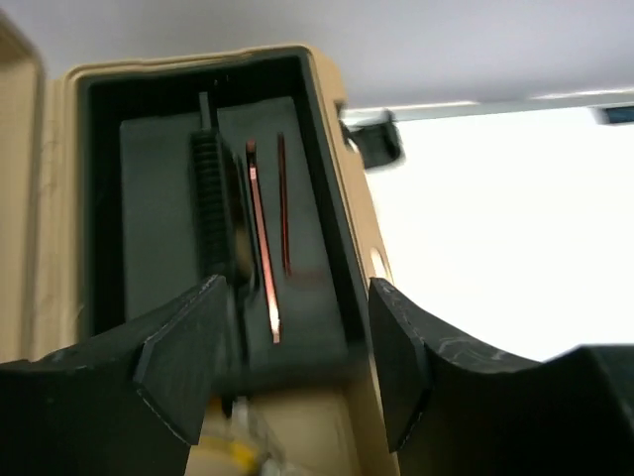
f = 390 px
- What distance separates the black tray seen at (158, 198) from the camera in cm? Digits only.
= 35.4
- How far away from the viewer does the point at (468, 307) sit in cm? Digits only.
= 47.2
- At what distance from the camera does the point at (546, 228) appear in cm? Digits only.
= 51.9
